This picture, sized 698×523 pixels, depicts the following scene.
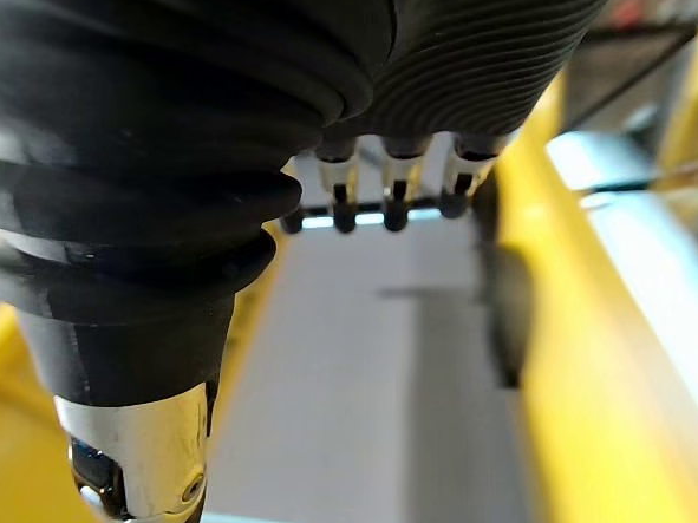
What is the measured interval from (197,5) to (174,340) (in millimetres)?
52

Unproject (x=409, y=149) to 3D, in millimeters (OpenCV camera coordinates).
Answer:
(21, -39, 125)

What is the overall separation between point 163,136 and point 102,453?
7.4 centimetres

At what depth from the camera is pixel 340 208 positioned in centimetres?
18.3

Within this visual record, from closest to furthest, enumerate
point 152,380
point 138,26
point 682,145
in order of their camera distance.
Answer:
1. point 138,26
2. point 152,380
3. point 682,145

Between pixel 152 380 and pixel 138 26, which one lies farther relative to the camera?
pixel 152 380

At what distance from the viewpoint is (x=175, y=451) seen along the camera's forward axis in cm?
8.5

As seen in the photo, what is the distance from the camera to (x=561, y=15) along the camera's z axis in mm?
72

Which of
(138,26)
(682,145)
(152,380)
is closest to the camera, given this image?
(138,26)

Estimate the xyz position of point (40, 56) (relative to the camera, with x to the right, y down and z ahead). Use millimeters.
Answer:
(-38, -25, 44)

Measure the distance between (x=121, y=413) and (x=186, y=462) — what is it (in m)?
0.03

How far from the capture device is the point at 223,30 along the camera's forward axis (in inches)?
1.86

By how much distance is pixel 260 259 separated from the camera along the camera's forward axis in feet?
0.23

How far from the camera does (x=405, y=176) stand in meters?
0.17

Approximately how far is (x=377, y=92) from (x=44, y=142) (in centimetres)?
6.6

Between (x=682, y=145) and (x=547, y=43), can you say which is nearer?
(x=547, y=43)

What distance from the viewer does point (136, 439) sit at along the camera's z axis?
0.08 metres

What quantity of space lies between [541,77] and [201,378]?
10.6 cm

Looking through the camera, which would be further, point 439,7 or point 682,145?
point 682,145

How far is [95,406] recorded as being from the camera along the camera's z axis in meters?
0.07

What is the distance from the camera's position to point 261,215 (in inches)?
2.56

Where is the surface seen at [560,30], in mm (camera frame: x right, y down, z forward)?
(43, -48, 75)

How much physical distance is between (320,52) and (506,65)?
4.9 centimetres
